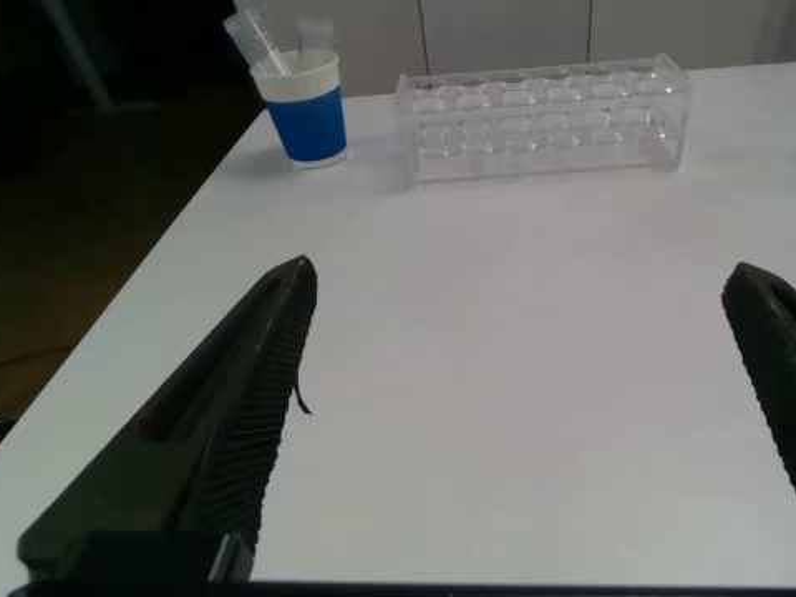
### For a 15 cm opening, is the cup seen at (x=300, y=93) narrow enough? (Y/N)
Y

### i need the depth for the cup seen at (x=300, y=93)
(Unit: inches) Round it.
Roughly 18 in

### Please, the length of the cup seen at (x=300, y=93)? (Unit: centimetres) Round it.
Roughly 11 cm

